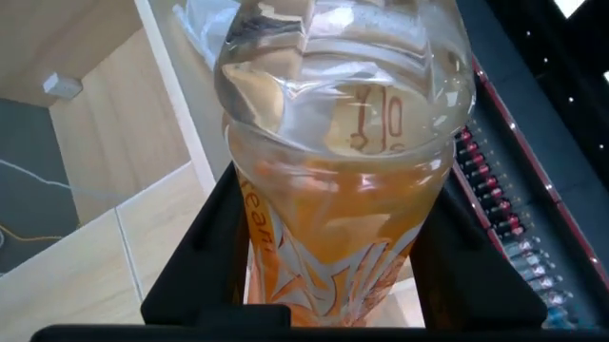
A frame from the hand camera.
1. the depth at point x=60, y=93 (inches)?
around 46.7 inches
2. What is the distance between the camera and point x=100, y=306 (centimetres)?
around 36.5 centimetres
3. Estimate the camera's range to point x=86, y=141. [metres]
around 1.281 metres
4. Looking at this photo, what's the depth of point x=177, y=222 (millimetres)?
around 311 millimetres
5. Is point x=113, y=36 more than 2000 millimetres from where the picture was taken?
nope
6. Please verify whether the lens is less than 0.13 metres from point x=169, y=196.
nope
